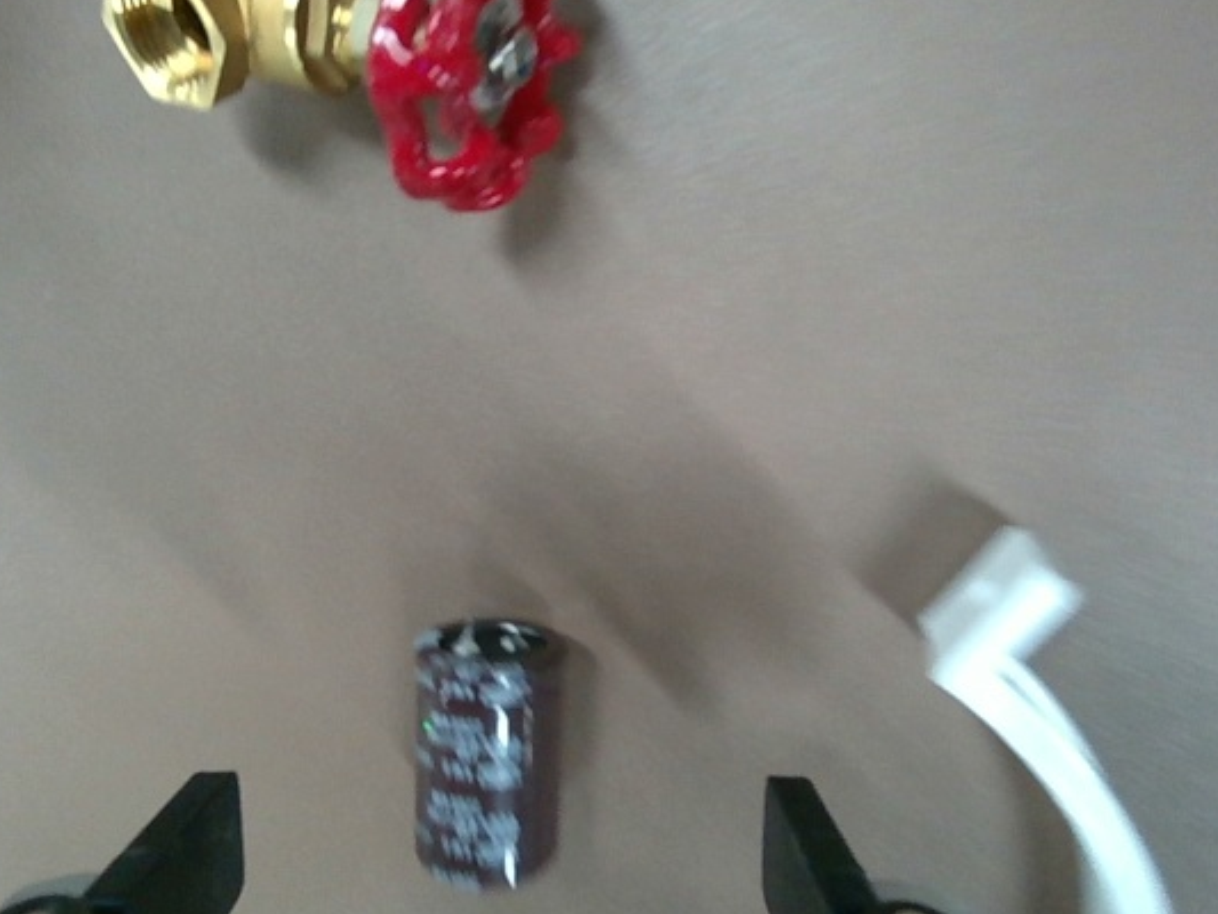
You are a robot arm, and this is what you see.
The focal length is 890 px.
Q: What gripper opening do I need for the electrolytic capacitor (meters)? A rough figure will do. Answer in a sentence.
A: The true width of the electrolytic capacitor is 0.03 metres.
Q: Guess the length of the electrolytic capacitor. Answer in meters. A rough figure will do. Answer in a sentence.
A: The maximum extent of the electrolytic capacitor is roughly 0.05 metres.
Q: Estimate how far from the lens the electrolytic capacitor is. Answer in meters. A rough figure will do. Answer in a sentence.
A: Relative to the camera, the electrolytic capacitor sits at a depth of 0.17 metres.
